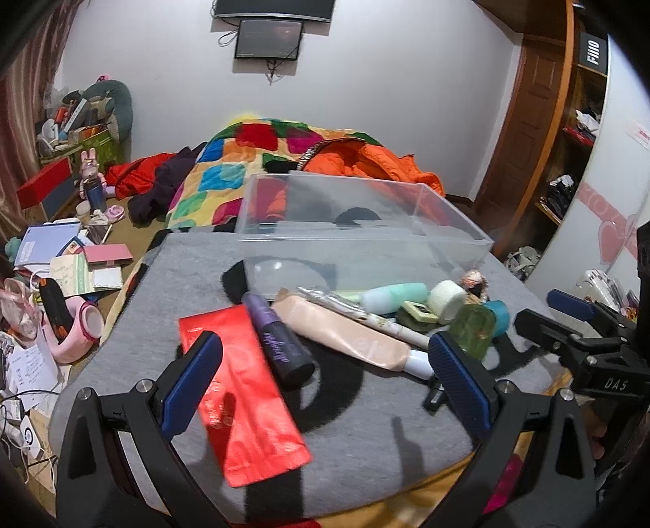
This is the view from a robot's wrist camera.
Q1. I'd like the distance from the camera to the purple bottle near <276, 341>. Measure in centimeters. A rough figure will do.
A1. 16 cm

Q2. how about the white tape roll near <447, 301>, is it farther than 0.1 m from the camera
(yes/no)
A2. Yes

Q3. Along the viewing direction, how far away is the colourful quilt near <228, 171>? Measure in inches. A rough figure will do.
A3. 25 in

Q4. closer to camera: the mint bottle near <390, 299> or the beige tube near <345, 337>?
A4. The beige tube

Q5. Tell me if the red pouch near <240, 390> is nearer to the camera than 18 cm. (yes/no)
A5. Yes

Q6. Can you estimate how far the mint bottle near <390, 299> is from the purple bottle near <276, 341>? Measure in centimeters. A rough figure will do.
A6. 11 cm

